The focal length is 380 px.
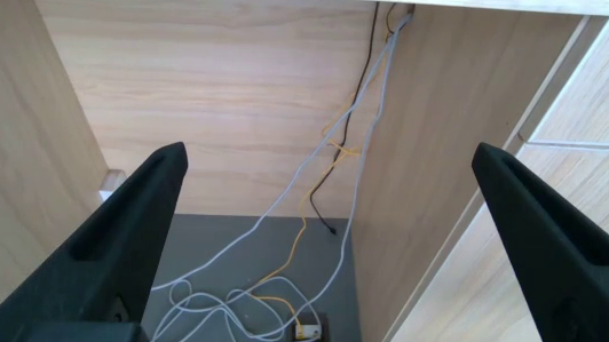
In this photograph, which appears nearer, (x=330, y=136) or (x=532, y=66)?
(x=532, y=66)

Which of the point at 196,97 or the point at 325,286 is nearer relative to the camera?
the point at 196,97

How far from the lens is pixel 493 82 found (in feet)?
1.459

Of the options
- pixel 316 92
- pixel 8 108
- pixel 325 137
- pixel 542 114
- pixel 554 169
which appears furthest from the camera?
pixel 325 137

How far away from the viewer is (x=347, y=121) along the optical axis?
3.259 ft

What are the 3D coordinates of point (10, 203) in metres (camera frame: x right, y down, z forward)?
(-0.556, 0.061, 0.755)

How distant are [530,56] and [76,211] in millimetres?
995

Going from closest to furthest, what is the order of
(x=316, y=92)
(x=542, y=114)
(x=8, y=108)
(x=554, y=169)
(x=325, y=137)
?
1. (x=542, y=114)
2. (x=554, y=169)
3. (x=8, y=108)
4. (x=316, y=92)
5. (x=325, y=137)

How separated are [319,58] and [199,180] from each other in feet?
1.758

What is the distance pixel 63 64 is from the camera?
2.950 feet

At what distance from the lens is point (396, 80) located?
2.700ft

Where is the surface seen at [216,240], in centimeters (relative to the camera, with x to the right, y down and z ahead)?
(-26.9, 22.0, 122.8)

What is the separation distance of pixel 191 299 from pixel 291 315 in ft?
0.930

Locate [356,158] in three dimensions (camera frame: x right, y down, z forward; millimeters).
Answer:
(147, -33, 1085)

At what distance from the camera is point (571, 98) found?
335 mm

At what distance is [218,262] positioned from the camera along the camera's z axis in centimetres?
118.3

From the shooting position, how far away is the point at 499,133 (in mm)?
426

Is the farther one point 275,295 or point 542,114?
point 275,295

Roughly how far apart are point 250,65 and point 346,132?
0.299m

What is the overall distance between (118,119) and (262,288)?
0.605 m

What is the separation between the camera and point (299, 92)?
0.941m

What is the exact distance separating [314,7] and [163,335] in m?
0.902

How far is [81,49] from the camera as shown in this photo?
2.866 ft
